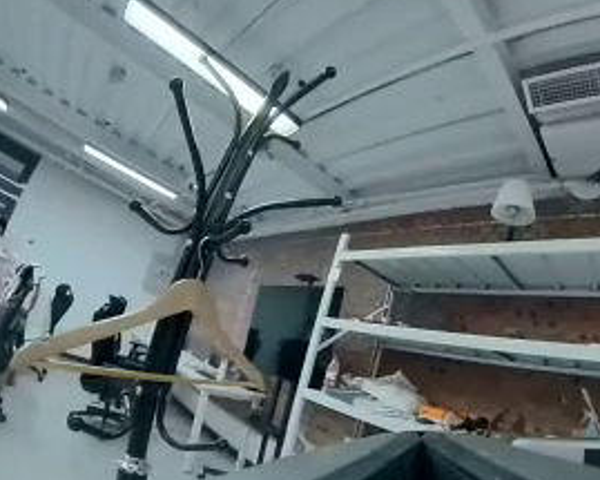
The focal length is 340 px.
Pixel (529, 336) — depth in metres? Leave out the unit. 1.5
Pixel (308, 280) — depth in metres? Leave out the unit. 2.7
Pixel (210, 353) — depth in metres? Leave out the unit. 4.1
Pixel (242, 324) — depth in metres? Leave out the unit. 3.9
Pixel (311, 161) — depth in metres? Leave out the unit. 3.1
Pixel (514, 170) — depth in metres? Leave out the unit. 2.1
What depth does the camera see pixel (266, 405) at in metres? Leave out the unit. 2.5
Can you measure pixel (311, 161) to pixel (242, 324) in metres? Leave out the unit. 2.0
